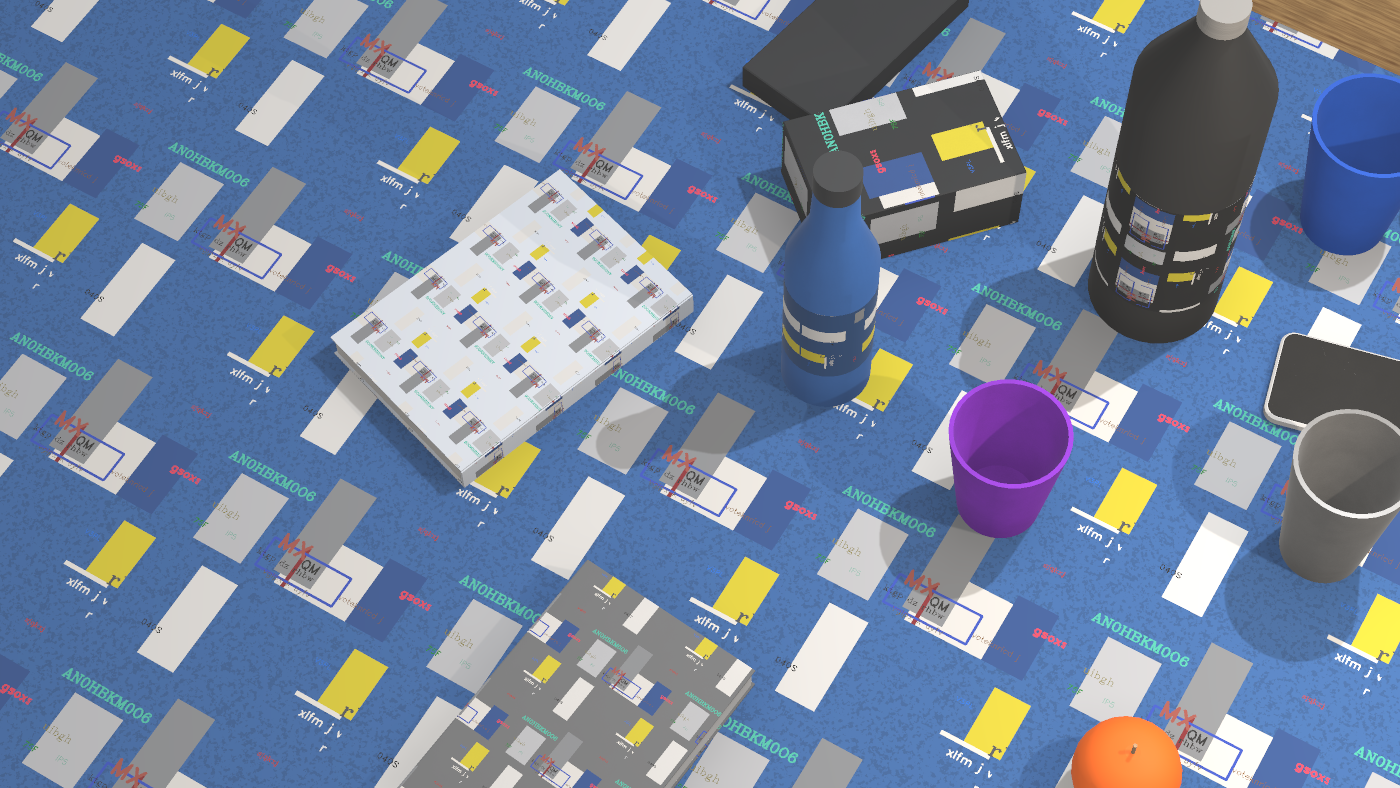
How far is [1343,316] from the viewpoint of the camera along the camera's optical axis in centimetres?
183.1

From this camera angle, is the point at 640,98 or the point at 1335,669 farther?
the point at 640,98

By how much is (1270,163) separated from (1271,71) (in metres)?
0.270

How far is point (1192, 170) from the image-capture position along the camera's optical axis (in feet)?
5.397

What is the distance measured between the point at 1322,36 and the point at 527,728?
1.408 m

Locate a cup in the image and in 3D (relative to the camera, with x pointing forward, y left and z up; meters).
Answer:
[1007, 451], at (1.758, -0.199, -0.037)

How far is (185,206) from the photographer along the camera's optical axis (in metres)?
1.882

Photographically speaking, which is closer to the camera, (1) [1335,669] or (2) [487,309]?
(1) [1335,669]

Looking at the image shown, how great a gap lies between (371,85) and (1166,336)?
58.6 centimetres

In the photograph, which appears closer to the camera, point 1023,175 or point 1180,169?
point 1180,169

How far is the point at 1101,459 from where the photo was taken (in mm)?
1778

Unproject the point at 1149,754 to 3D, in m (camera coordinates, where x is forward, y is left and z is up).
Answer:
(1.611, -0.266, -0.214)

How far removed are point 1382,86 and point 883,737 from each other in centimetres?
54.8

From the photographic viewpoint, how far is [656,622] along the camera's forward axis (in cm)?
169.9

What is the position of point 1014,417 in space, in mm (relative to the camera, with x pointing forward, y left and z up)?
(1729, -200, -15)

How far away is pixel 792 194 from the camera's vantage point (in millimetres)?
1873

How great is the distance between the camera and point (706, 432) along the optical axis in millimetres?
1790

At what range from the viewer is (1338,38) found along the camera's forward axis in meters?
2.727
